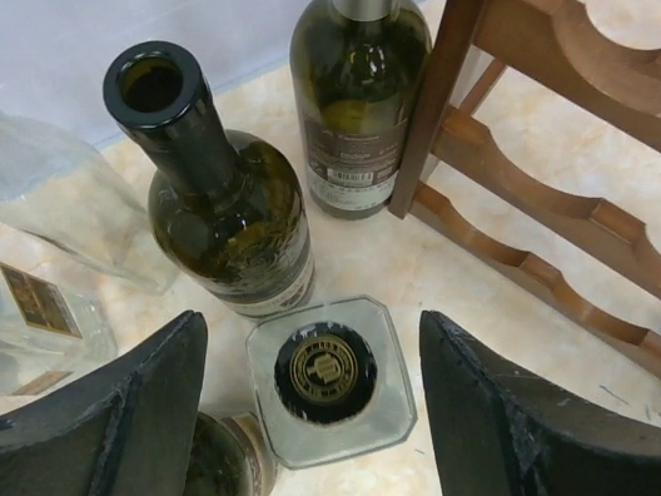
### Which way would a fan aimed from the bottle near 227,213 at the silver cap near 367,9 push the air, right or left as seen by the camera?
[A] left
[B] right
[B]

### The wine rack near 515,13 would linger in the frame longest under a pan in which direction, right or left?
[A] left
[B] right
[B]

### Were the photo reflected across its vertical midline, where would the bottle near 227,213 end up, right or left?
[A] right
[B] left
[A]

